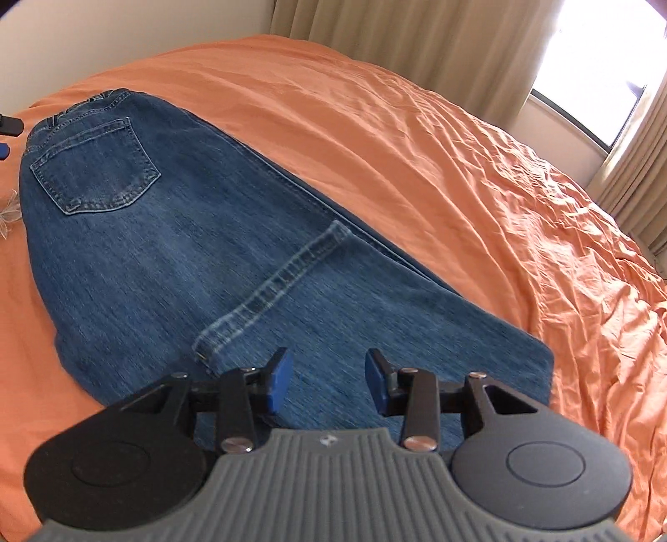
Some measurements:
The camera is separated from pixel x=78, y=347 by 145mm.
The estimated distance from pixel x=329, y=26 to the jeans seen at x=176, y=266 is 1631mm.
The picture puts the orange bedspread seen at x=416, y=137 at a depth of 473mm.
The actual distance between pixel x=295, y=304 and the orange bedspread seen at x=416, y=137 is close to 402mm.
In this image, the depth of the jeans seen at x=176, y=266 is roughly 201mm.
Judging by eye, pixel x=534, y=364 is 241mm from the camera.
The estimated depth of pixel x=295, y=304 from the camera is 216mm.
